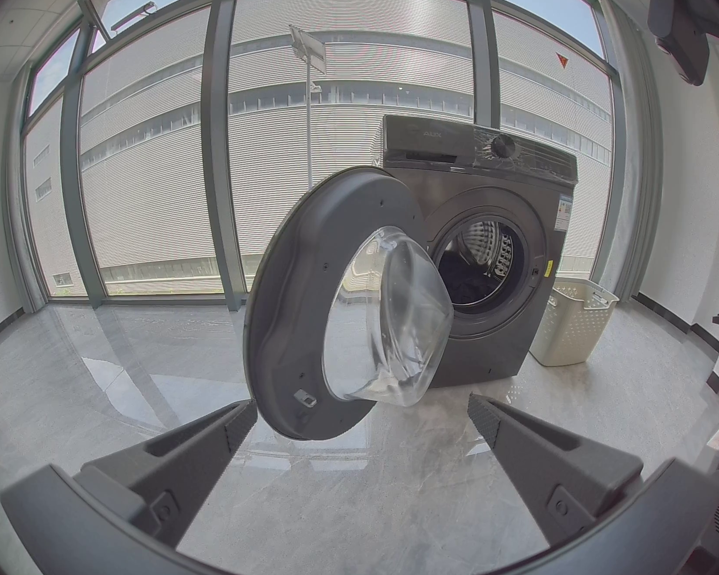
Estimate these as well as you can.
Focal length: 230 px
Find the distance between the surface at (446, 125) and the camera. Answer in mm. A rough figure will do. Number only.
426

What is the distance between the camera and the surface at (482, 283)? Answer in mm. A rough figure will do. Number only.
713

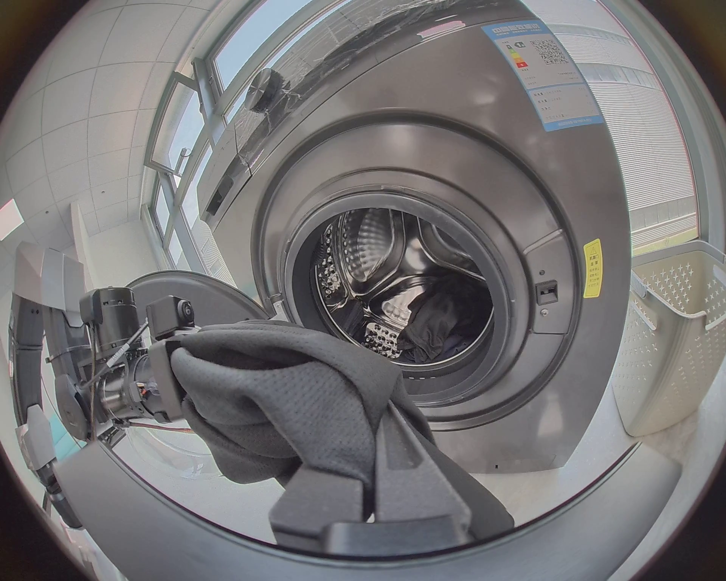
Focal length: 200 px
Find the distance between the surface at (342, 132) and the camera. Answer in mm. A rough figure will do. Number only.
162

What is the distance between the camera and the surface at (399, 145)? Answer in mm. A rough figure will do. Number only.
150

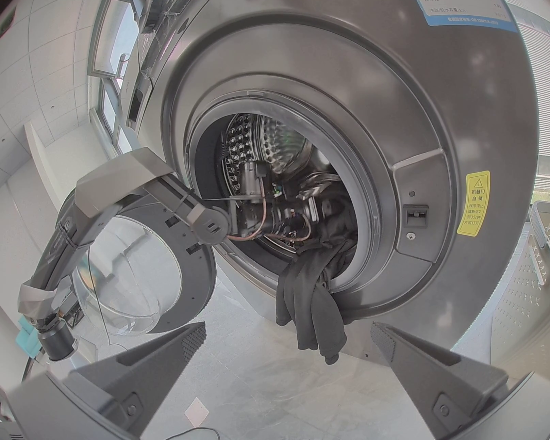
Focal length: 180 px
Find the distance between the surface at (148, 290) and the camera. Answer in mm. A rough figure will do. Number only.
305

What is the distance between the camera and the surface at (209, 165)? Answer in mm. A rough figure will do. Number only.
305

